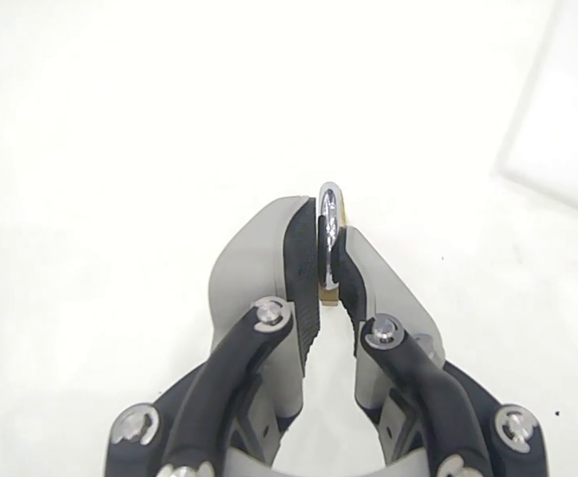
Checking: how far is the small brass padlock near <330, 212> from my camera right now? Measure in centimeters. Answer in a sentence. Looking through the camera, the small brass padlock near <330, 212> is about 12.5 centimeters away.
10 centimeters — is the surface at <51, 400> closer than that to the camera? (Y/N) N
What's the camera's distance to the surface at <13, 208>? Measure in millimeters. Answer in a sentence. The surface at <13, 208> is at a depth of 205 millimeters.
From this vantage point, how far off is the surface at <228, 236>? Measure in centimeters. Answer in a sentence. The camera is separated from the surface at <228, 236> by 18.8 centimeters.
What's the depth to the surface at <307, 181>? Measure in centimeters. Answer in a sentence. The surface at <307, 181> is at a depth of 18.6 centimeters.
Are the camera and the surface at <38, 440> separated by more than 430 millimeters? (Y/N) N
